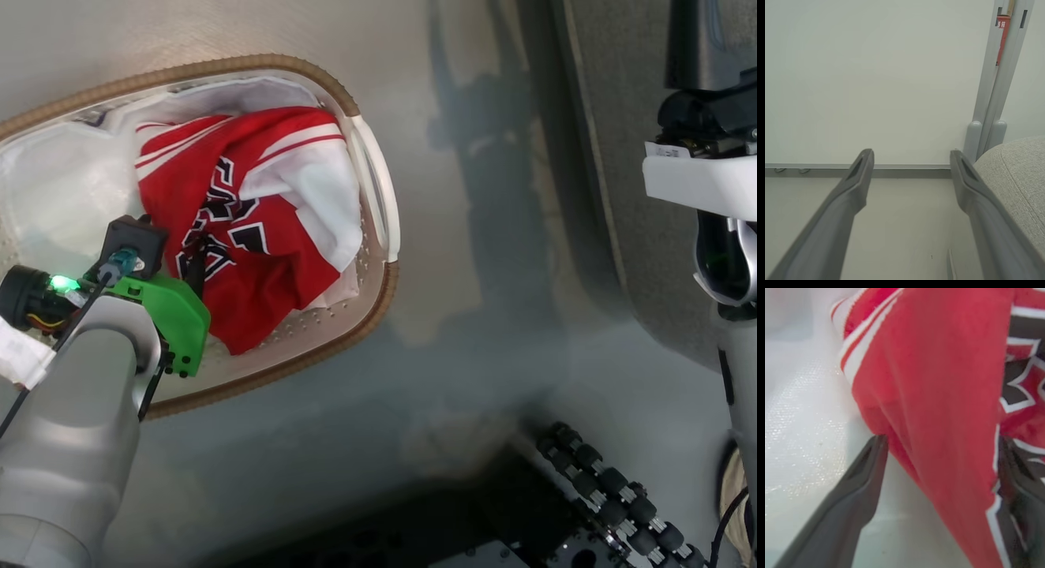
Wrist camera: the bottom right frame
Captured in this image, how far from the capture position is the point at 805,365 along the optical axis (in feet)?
0.482

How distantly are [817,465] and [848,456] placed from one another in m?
0.016

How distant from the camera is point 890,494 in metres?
0.142

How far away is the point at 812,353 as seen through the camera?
0.485ft

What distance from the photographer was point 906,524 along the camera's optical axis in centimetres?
14.3

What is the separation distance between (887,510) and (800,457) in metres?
0.052

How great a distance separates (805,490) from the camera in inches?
5.46

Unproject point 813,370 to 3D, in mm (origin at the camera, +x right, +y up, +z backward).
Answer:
(-47, 30, -148)

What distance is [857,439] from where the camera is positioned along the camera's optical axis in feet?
0.483

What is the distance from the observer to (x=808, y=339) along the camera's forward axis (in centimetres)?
14.7

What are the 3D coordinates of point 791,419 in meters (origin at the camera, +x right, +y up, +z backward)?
(-0.058, 0.004, -0.144)

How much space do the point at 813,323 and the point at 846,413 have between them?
4.9 centimetres

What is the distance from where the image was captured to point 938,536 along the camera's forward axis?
0.144 m

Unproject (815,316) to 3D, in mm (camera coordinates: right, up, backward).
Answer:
(-46, 58, -148)

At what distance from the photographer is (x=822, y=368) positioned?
14.9 cm

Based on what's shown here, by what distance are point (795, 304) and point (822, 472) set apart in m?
0.084
